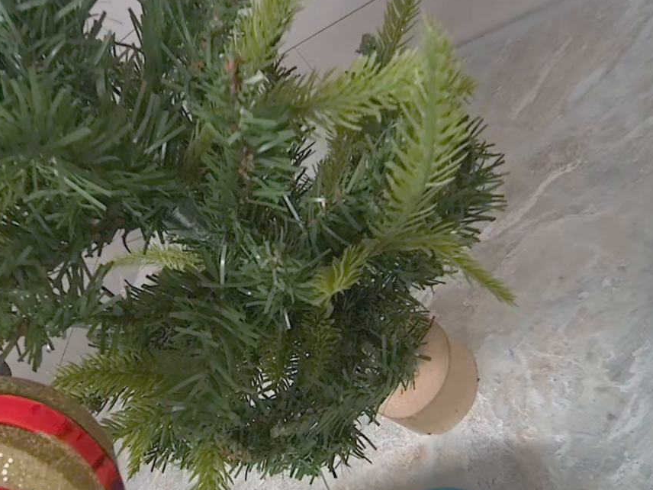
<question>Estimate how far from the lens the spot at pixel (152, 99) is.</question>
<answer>about 22.0 cm</answer>
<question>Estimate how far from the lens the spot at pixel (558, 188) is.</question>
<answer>about 42.7 cm</answer>
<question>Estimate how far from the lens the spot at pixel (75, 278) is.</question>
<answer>about 19.0 cm</answer>
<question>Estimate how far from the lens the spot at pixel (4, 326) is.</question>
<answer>about 17.1 cm</answer>
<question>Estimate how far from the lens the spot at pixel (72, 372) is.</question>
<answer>about 21.6 cm</answer>
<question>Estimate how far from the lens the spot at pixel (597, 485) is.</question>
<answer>about 31.1 cm</answer>
